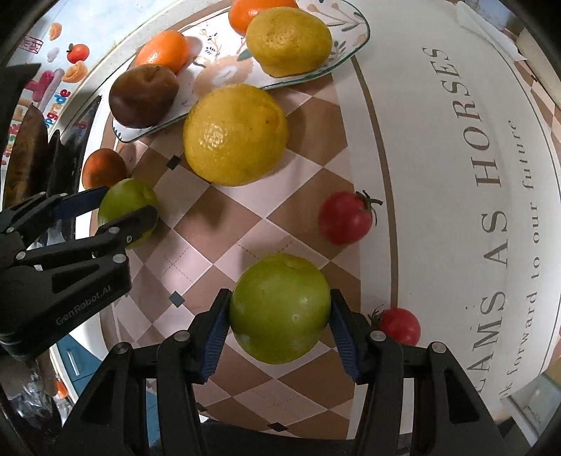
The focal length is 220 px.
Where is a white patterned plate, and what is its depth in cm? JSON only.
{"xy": [221, 64], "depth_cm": 15.1}
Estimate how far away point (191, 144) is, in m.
0.097
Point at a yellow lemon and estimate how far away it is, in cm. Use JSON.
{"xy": [236, 128], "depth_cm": 9.1}
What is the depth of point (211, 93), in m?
0.093
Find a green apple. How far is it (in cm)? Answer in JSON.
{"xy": [281, 300], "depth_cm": 8.9}
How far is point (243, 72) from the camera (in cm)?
14.3
